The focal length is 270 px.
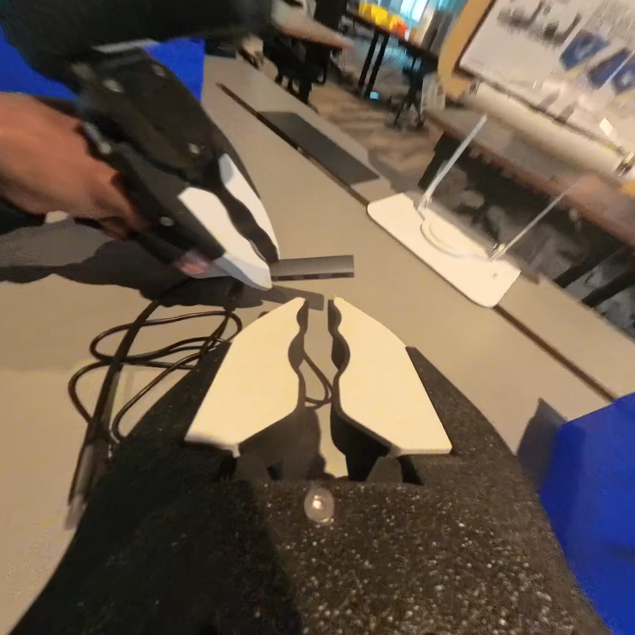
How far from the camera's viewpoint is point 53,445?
149 millimetres

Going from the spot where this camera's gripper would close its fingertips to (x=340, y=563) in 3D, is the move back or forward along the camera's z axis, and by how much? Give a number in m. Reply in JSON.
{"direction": "back", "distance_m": 0.101}

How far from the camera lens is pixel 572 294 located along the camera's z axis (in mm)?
2129

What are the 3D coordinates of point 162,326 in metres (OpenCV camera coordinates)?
(-0.120, 0.007, 0.207)

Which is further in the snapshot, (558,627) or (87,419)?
(87,419)

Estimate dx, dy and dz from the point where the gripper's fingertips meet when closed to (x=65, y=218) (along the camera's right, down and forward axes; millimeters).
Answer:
(-226, -78, 97)

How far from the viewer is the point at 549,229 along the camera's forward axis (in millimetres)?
2572

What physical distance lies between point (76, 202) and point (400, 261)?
314mm

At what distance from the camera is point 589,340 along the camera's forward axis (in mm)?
361

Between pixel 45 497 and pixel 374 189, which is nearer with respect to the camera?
pixel 45 497

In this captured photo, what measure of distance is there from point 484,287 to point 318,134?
0.425 metres

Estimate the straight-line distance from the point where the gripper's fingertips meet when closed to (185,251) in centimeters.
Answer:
9.6

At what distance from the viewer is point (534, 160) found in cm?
135.2

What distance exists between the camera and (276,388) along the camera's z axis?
76 millimetres

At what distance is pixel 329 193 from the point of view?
1.310ft

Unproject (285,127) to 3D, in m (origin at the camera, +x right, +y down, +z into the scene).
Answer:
(-0.059, -0.357, 0.500)

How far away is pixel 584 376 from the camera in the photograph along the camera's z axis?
0.314 metres

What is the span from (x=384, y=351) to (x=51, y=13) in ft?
0.625

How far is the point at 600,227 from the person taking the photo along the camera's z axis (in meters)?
1.145

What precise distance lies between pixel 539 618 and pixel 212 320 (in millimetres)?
222

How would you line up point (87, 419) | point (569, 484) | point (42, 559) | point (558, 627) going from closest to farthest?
point (558, 627) < point (42, 559) < point (87, 419) < point (569, 484)

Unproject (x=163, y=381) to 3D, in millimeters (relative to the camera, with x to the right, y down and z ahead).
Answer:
(-106, 44, 184)

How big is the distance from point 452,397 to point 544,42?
45.1cm

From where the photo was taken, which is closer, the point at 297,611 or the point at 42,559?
the point at 297,611

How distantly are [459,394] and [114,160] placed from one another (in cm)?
18.4

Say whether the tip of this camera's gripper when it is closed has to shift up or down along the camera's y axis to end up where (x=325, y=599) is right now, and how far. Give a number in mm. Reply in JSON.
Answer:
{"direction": "down", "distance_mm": 51}

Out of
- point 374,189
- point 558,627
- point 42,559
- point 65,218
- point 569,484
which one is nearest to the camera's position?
point 558,627
